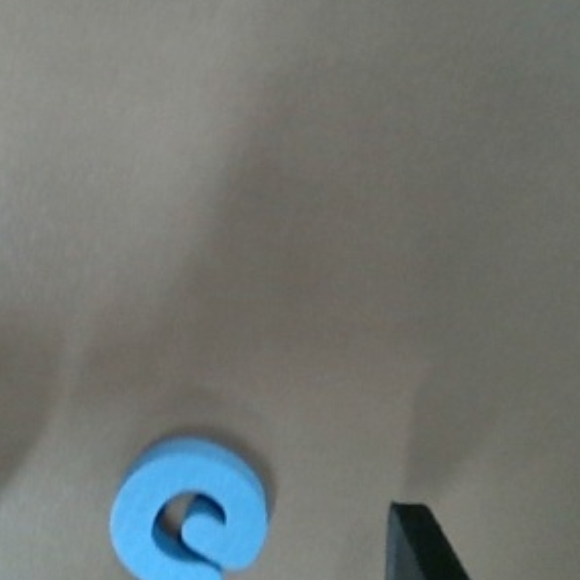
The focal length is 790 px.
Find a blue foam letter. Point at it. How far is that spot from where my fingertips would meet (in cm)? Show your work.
Where the fingertips would meet: at (154, 540), depth: about 16.4 cm
Blue foam letter: at (188, 515), depth: about 16.3 cm
Forward = object depth - fingertip depth = 16.3 - 16.4 = -0.1 cm
Right of the fingertips: about 0.7 cm
Down from the fingertips: about -0.6 cm
Straight-line distance = sqrt(forward^2 + right^2 + down^2) = sqrt((-0.1)^2 + 0.7^2 + (-0.6)^2) = 0.9 cm
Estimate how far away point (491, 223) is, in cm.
16.1
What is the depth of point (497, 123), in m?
0.158
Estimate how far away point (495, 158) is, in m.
0.159
